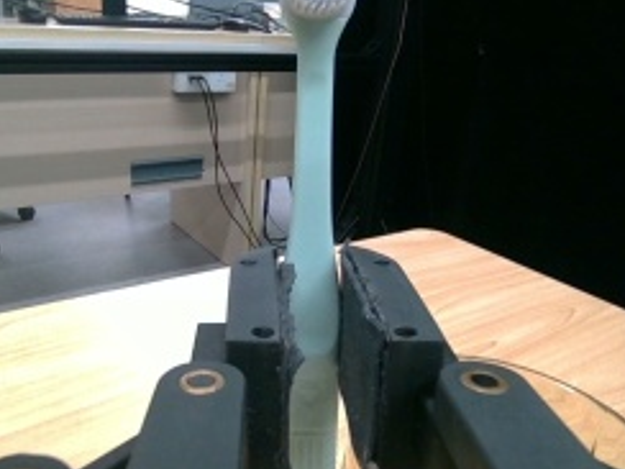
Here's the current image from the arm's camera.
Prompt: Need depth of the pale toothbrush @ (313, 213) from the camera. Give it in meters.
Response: 0.099 meters

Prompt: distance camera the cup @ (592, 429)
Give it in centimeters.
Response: 15.9 centimeters

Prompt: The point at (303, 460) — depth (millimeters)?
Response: 109 millimeters

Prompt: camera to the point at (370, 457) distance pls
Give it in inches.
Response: 3.3 inches

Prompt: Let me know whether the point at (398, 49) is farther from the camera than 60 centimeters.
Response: yes

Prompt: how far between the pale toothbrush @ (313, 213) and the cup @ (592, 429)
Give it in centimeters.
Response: 11.3 centimeters

